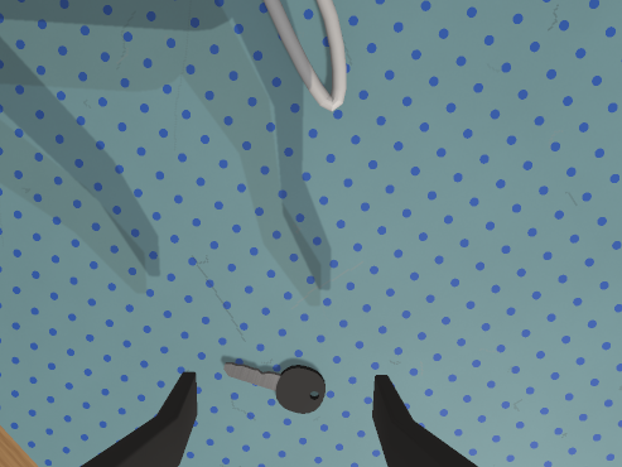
Operator: How far is the point at (13, 134) located from the key seen at (285, 385)? No need to be exact.
Robot: Estimated: 152 millimetres.
Operator: Say the depth of the point at (64, 408). No need to be exact.
Robot: Around 201 millimetres.
Operator: Distance of the key seen at (285, 385) from the lens? No need to be exact.
Robot: Close to 195 millimetres.
Operator: How far from the point at (203, 8) is the point at (451, 366)? No need to be exact.
Robot: Somewhere around 173 millimetres.
Operator: i need the depth for the point at (475, 203)
No need to be exact.
Robot: About 185 millimetres from the camera.
